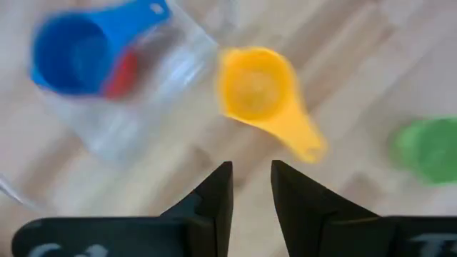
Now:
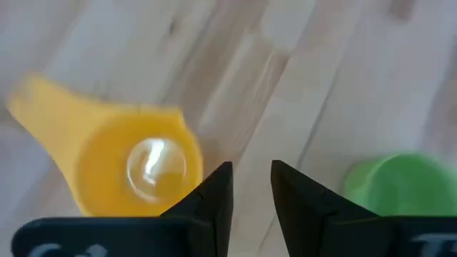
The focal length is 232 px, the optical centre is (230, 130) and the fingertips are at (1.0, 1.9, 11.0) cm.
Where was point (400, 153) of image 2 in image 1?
[442, 118]
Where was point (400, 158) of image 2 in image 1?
[443, 122]
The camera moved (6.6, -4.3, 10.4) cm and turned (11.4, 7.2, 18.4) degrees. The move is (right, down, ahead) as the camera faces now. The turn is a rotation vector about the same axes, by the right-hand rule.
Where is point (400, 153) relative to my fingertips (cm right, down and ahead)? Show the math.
Match in image 1: (442, 118)
Lens distortion: small
Without the rotation = (442, 118) rotated by (-11.4, -7.2, -18.4) degrees = (386, 107)
Disparity in y = 107 − 153 = -46 px
Pixels from centre = 107 − 130 = -23 px
Depth = (focal length × move down − pixels from centre × move ahead) / disparity = (232 × (-4.3) − (-23) × 10.4) / (-46) = (-997.6 − (-239.2)) / (-46) = -758.4 / (-46) = 16.5 cm
Right of the camera = (x − centre x) × depth / focal length = (400 − 230) × 16.5 / 232 = 12.1 cm
Down from the camera = (y − centre y) × depth / focal length = (153 − 130) × 16.5 / 232 = 1.6 cm
From the fingertips = (right, down, depth) − fingertips = (12.1, 1.6, 16.5) − (1.0, 1.9, 11.0) = (11.1, -0.3, 5.5) cm
Between the fingers? no
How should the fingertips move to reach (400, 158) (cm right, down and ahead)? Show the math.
Match in image 1: (443, 122)
Lens distortion: small
Without the rotation = (443, 122) rotated by (-11.4, -7.2, -18.4) degrees = (388, 110)
Disparity in y = 110 − 158 = -48 px
Pixels from centre = 110 − 130 = -20 px
Depth = (focal length × move down − pixels from centre × move ahead) / disparity = (232 × (-4.3) − (-20) × 10.4) / (-48) = (-997.6 − (-208)) / (-48) = -789.6 / (-48) = 16.4 cm
Right of the camera = (x − centre x) × depth / focal length = (400 − 230) × 16.4 / 232 = 12.0 cm
Down from the camera = (y − centre y) × depth / focal length = (158 − 130) × 16.4 / 232 = 2.0 cm
From the fingertips = (right, down, depth) − fingertips = (12.0, 2.0, 16.4) − (1.0, 1.9, 11.0) = (11.0, 0.1, 5.4) cm
Between the fingers? no
